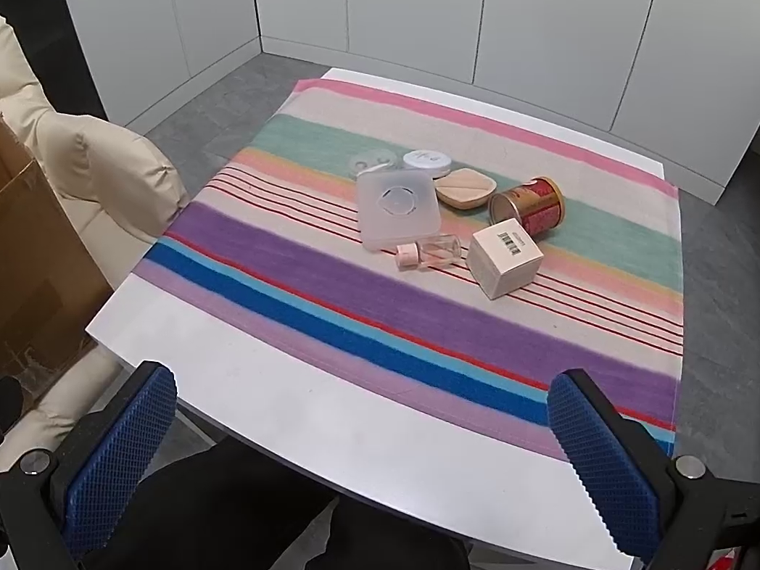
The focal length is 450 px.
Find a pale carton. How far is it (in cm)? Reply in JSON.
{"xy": [504, 259], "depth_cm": 37.9}
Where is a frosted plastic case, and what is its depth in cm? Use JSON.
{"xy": [399, 208], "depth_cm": 43.8}
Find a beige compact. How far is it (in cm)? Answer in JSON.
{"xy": [464, 190], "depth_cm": 46.7}
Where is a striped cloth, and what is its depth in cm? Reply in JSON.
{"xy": [357, 306], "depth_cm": 40.3}
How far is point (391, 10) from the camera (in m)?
1.299
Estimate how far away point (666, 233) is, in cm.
45.0
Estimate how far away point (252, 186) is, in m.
0.508
